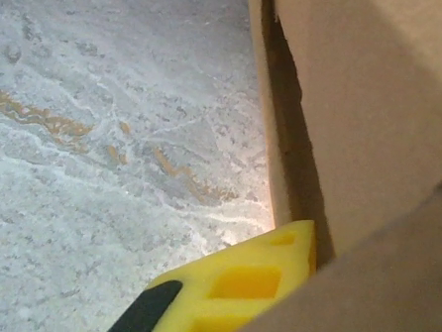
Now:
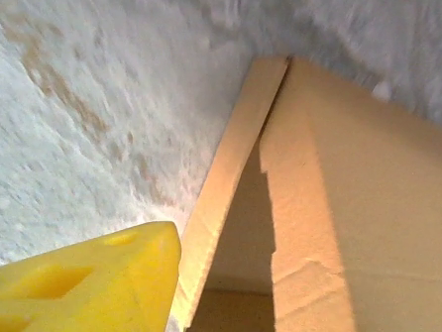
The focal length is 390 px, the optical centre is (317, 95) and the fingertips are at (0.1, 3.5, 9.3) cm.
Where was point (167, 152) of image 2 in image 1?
[187, 126]
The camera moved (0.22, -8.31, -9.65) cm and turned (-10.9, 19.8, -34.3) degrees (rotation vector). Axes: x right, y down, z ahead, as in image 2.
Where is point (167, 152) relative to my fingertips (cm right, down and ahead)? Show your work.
Same point in image 1: (187, 126)
Lens distortion: small
Without the rotation = (187, 126) rotated by (10.9, -19.8, 34.3) degrees = (44, -89)
Shift in y = -89 - 152 = -241 px
Pixels from centre = -89 - 95 = -184 px
Depth = (focal length * move down - pixels from centre * move ahead) / shift = (390 * (-8.31) - (-184) * (-9.65)) / (-241) = (-3240.9 - 1775.6) / (-241) = -5016.5 / (-241) = 20.8 cm
Right of the camera = (x - centre x) * depth / focal length = (167 - 317) * 20.8 / 390 = -8.0 cm
Down from the camera = (y - centre y) * depth / focal length = (152 - 95) * 20.8 / 390 = 3.0 cm
From the fingertips = (right, down, depth) - fingertips = (-8.0, 3.0, 20.8) - (0.1, 3.5, 9.3) = (-8.1, -0.5, 11.5) cm
Between the fingers? no
